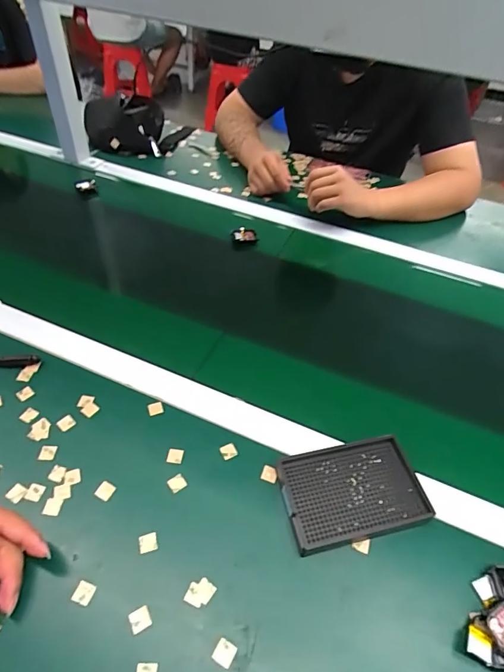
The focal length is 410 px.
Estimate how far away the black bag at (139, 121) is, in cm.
98.3
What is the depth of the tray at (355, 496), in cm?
41.8
